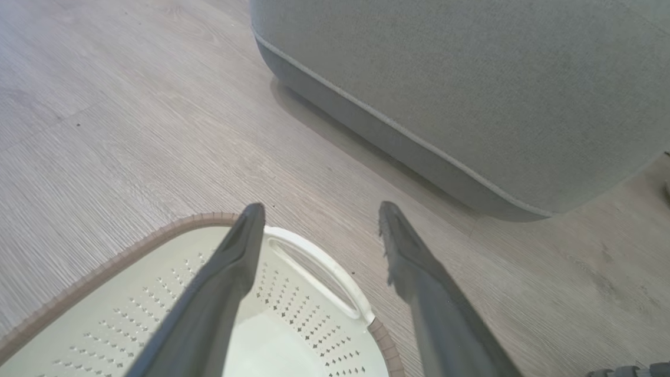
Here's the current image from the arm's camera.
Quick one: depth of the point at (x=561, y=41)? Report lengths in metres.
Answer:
0.264 m from the camera.
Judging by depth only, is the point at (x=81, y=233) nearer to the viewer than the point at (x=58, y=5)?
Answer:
Yes.
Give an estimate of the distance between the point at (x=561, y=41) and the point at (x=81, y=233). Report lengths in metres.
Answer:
Estimated: 0.583 m.
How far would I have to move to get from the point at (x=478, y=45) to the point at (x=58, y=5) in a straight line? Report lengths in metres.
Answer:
They're about 0.857 m apart.
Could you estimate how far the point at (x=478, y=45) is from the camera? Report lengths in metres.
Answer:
Its depth is about 0.300 m.
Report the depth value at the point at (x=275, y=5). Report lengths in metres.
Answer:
Roughly 0.406 m.
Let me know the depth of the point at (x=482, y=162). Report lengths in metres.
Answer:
Maybe 0.377 m.
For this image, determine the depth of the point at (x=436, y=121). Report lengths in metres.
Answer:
0.376 m from the camera.
